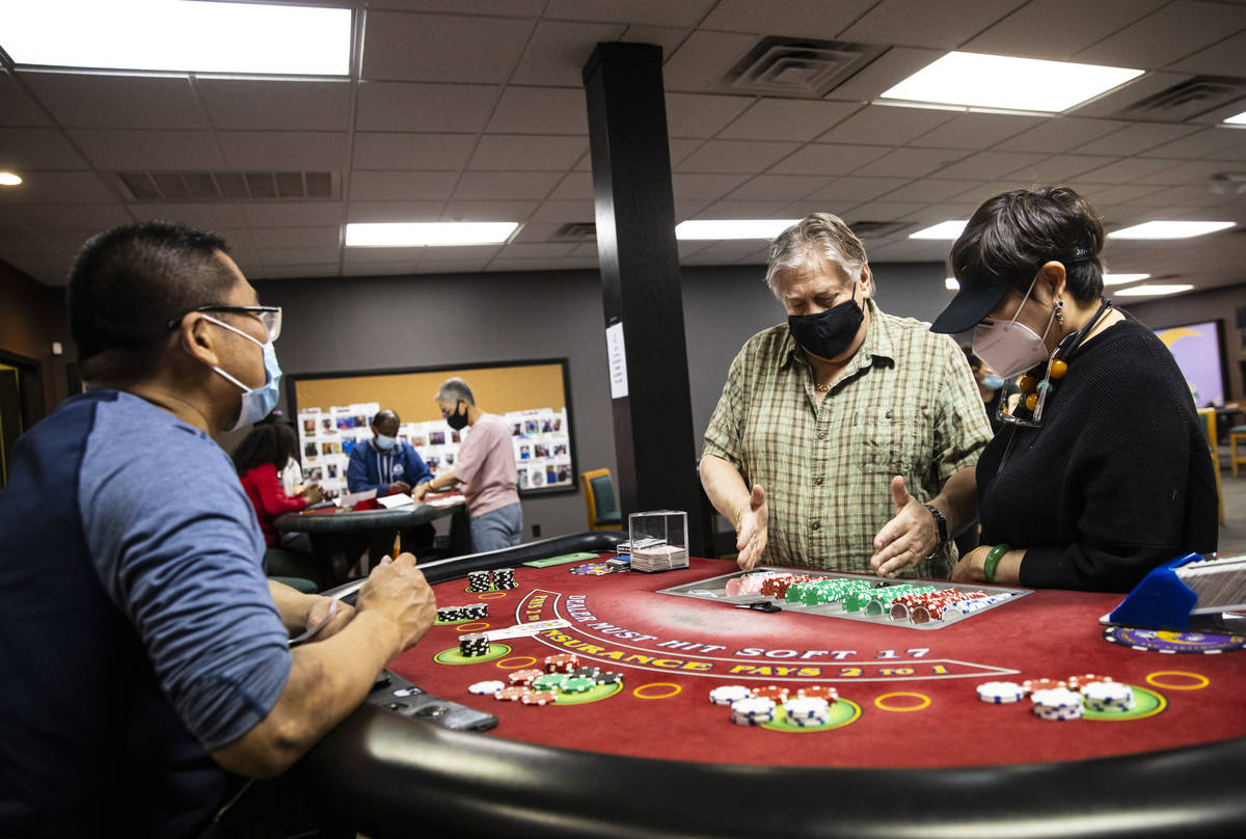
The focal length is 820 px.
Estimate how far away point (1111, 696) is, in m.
0.926
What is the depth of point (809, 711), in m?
0.956
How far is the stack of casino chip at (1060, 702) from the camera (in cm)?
92.4
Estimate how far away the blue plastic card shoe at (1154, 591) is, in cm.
120.1
